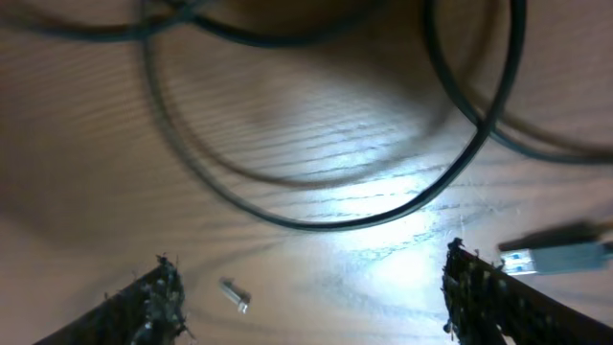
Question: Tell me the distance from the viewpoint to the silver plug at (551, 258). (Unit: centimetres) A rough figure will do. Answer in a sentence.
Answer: The distance from the camera to the silver plug at (551, 258) comes out to 15 cm.

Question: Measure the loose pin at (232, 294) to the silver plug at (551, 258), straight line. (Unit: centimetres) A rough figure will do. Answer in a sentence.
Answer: In the real scene, the loose pin at (232, 294) and the silver plug at (551, 258) are separated by 17 cm, point to point.

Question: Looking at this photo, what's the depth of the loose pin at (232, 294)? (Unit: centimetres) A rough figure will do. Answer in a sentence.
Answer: Seen from the camera, the loose pin at (232, 294) lies at a depth of 20 cm.

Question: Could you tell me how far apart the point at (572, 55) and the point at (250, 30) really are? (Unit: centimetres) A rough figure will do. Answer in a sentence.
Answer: Taking depth into account, the point at (572, 55) and the point at (250, 30) are 12 cm apart.

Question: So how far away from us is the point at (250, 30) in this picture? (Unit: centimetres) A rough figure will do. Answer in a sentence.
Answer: The range from the camera to the point at (250, 30) is 13 cm.

